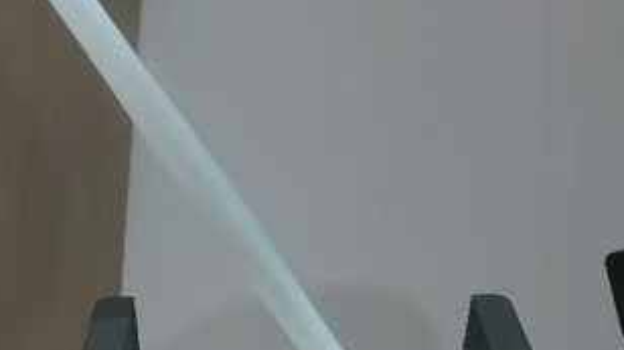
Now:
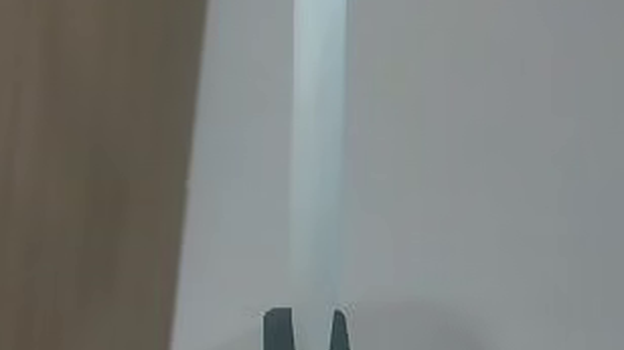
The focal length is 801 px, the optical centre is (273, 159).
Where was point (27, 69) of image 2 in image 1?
out of view
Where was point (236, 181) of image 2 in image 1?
[179, 176]
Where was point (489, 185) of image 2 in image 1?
[427, 170]
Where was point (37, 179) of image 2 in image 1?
out of view
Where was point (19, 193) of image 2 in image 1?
out of view
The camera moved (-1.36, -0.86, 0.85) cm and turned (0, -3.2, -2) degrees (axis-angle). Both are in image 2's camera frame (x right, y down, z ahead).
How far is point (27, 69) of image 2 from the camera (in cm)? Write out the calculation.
Match in image 1: out of view, so can't triangulate
Estimated depth ~ 56.8 cm
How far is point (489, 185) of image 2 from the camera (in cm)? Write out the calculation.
Match in image 1: (427, 170)
Lens distortion: small
With the camera's turn undone = (427, 170) rotated by (0, 3.2, 2) degrees = (473, 176)
Shift in x = 473 - 489 = -16 px
Pixels from centre = 473 - 273 = 200 px
Depth = (focal length * move right - pixels from centre * move ahead) / shift = (801 * (-1.36) - 200 * 0.85) / (-16) = (-1089.36 - 170) / (-16) = -1259.36 / (-16) = 78.7 cm
